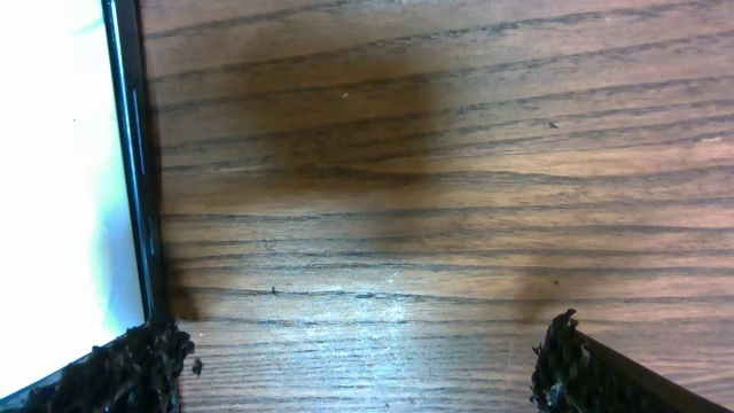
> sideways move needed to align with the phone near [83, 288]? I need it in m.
0.079 metres left.
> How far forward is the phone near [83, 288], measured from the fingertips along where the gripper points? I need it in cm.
1.2 centimetres.
